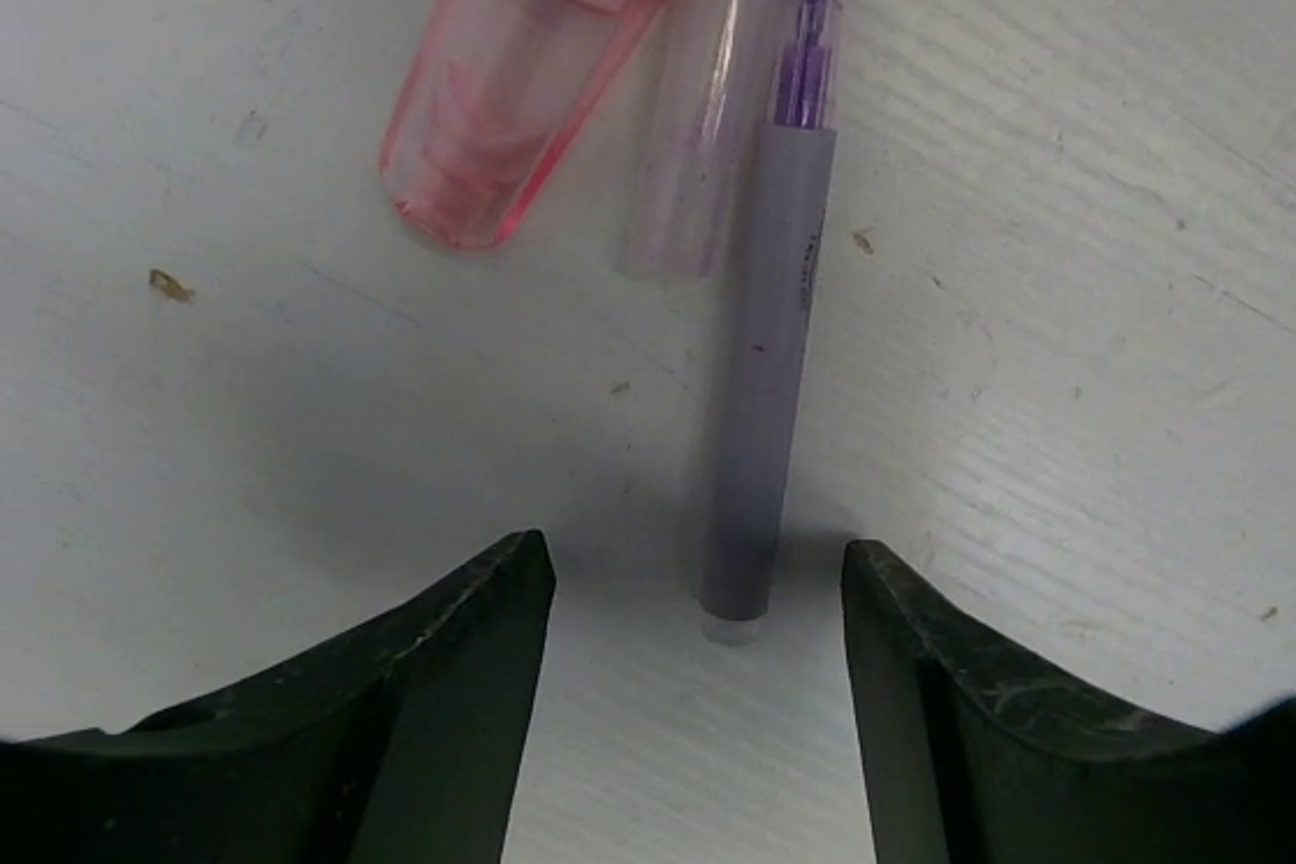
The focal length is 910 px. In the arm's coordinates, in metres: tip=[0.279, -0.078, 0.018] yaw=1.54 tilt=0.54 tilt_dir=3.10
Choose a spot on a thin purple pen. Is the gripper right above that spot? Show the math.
Thin purple pen: at (768, 353)
Where the gripper would land: (692, 554)
Offset right in the picture ≈ 0.012 m
Offset up in the picture ≈ 0.035 m
Picture right, in the arm's axes = (cos(yaw), sin(yaw)) = (cos(1.54), sin(1.54)) = (0.031, 1.000)
Picture up, in the arm's axes = (-sin(yaw), cos(yaw)) = (-1.000, 0.031)
Move = offset right · picture right + offset up · picture up = 0.012 · (0.031, 1.000) + 0.035 · (-1.000, 0.031) = (-0.035, 0.013) m
New position = tip + move = (0.279, -0.078) + (-0.035, 0.013) = (0.244, -0.065) m
Distance to move = √((-0.035)² + 0.013²) = 0.037 m
Lined up (within 0.02 m)? 0.037 ≥ 0.02, so no
